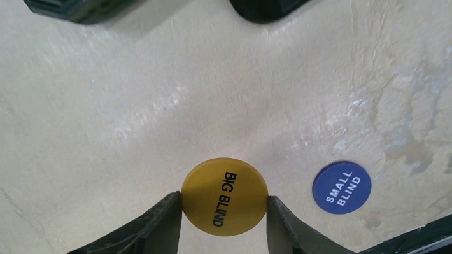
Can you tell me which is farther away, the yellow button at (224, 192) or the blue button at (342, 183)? blue button
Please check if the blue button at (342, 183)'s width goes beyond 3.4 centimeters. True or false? True.
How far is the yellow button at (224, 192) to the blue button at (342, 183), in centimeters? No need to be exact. 12
